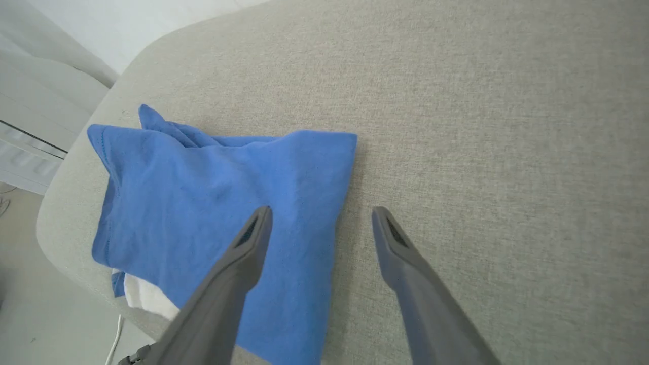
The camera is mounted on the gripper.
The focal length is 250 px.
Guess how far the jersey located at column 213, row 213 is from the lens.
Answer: 6.8 inches
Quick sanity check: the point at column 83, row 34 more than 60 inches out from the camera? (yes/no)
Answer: No
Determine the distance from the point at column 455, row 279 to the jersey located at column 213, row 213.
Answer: 6.2 inches
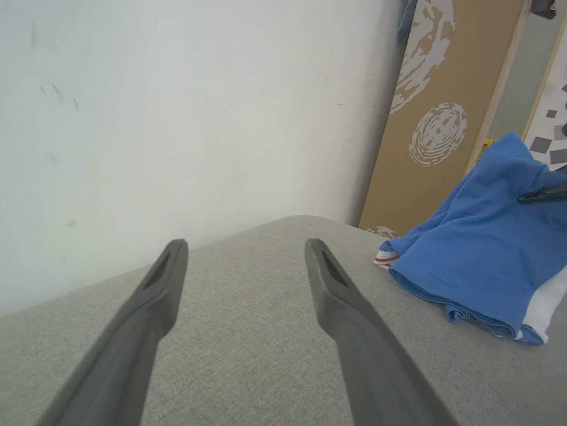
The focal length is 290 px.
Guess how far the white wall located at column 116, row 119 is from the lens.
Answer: 14.7 inches
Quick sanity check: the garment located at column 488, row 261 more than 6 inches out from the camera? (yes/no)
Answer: Yes
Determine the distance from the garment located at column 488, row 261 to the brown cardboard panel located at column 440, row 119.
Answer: 26.4 inches
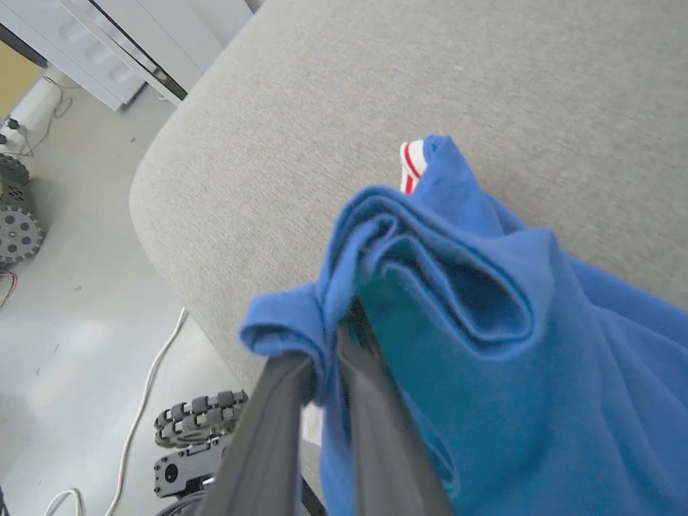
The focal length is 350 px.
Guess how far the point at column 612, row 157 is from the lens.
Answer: 7.4 inches
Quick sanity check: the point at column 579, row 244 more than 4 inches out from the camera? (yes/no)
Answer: Yes
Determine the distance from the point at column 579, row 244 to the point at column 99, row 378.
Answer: 43.1 inches
